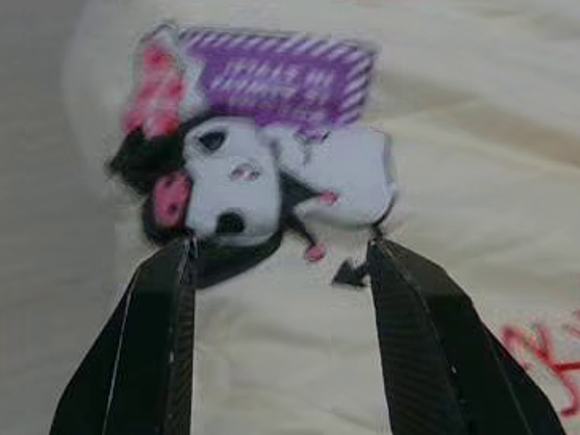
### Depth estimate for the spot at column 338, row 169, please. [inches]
Approximately 14.2 inches.

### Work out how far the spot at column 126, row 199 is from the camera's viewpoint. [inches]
About 17.2 inches from the camera.

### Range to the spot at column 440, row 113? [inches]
The camera is 14.7 inches from the spot at column 440, row 113.

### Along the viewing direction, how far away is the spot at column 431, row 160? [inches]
About 14.2 inches from the camera.

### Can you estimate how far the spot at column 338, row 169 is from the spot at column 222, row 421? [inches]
About 5.6 inches.

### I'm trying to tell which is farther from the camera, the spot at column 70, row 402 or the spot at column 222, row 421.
I think the spot at column 222, row 421.

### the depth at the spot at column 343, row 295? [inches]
About 13.2 inches from the camera.

